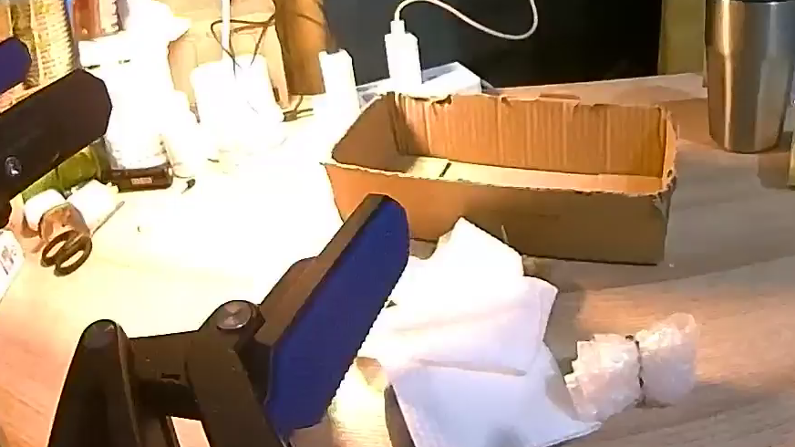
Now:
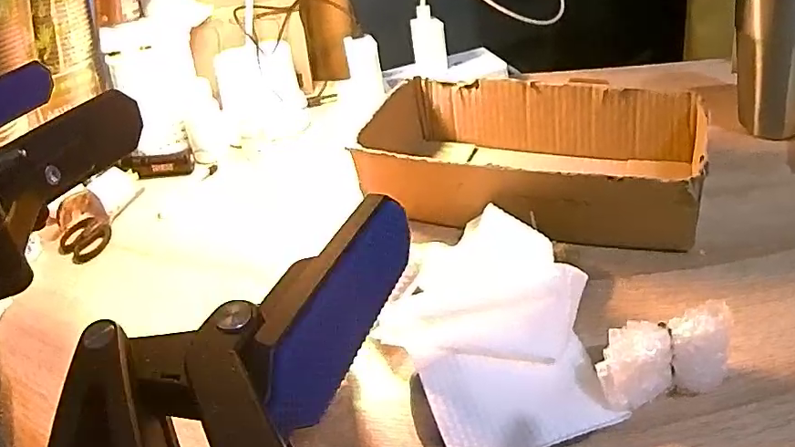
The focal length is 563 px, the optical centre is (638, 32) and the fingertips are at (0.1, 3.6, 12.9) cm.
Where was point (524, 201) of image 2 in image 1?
[495, 215]
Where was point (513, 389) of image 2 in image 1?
[485, 401]
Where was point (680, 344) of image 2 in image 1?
[648, 356]
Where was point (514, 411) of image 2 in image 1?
[486, 422]
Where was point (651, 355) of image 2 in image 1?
[619, 367]
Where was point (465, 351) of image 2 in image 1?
[437, 363]
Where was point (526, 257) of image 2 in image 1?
[497, 271]
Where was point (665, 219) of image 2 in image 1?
[634, 233]
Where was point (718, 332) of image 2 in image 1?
[685, 344]
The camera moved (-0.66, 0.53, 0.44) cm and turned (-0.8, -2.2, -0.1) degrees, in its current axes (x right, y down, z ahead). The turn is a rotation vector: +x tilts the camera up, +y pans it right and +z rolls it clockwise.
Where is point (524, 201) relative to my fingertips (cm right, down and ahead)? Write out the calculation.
In image 1: (495, 215)
Lens distortion: small
Without the rotation = (495, 215) rotated by (0.8, 2.2, 0.1) degrees = (518, 205)
Disparity in x = 518 - 524 = -6 px, too small to triangulate
Estimated depth ≈ 36.2 cm
Right of the camera ≈ -7.7 cm
Down from the camera ≈ 11.3 cm
Offset = (right, down, depth) - fingertips = (-7.7, 11.3, 36.2) - (0.1, 3.6, 12.9) = (-7.8, 7.7, 23.3) cm
Is that point where the fingertips would close? no
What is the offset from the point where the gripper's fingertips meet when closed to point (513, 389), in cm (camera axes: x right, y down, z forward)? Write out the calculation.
In image 1: (485, 401)
Lens distortion: too large to triangulate
Estimated depth ≈ 23.7 cm
Right of the camera ≈ -6.3 cm
Down from the camera ≈ 18.0 cm
Offset = (right, down, depth) - fingertips = (-6.3, 18.0, 23.7) - (0.1, 3.6, 12.9) = (-6.4, 14.4, 10.8) cm
Is that point where the fingertips would close? no
